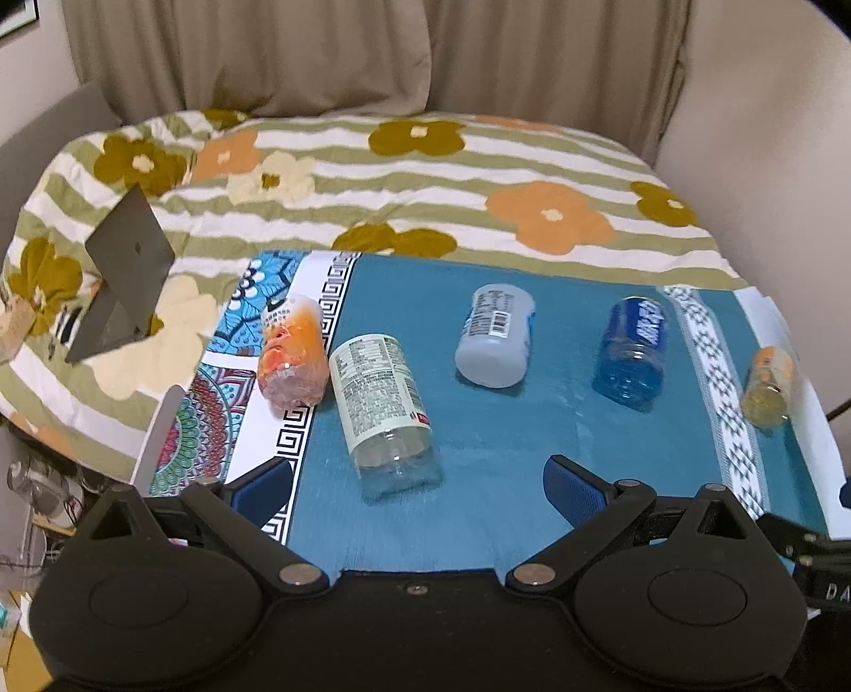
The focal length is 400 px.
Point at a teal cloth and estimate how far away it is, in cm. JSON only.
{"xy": [479, 479], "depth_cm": 29.7}
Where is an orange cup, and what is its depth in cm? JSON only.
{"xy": [293, 355], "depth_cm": 28.9}
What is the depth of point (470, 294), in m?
0.406
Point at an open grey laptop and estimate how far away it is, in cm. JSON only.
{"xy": [125, 274], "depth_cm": 53.7}
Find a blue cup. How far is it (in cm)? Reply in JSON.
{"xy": [633, 346], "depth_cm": 29.8}
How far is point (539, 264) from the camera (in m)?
0.707
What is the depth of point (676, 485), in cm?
28.8
